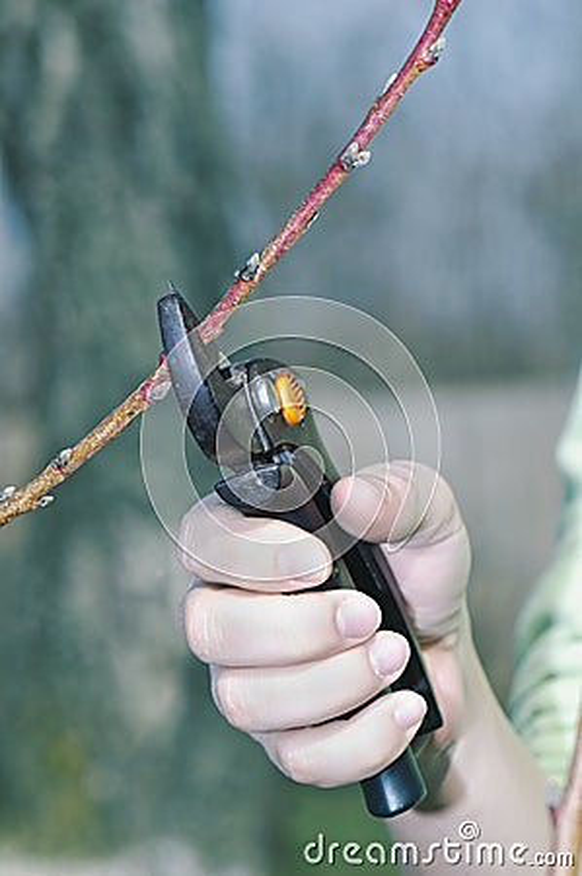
Sanity check: how long is the pruning shears located at (287, 491) really? Use m. Round it. -> Roughly 0.19 meters
